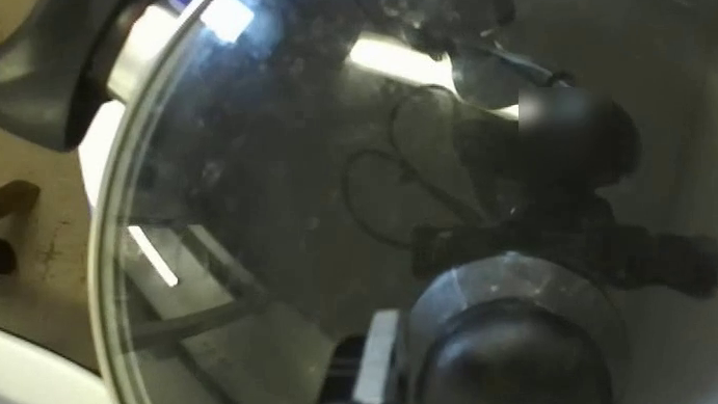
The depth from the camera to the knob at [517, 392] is 17.6 cm.
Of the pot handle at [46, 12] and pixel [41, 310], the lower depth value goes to the pot handle at [46, 12].
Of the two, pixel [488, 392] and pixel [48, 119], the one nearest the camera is pixel [488, 392].
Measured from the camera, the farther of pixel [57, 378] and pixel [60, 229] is pixel [60, 229].
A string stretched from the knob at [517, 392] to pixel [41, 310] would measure 125.3 cm.
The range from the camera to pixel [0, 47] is 24.1 cm.
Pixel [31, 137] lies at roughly 25.0 cm from the camera.
